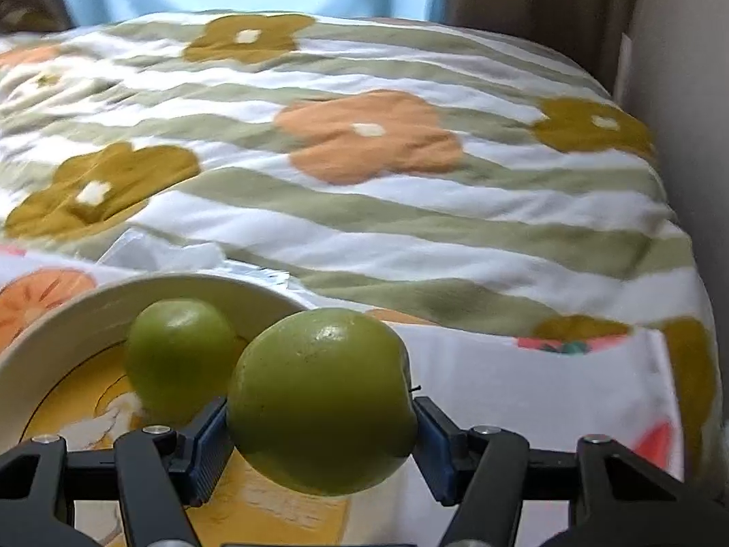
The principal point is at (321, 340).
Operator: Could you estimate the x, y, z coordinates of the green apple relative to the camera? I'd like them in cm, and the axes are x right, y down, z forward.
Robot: (0.1, 2.5, 11.2)
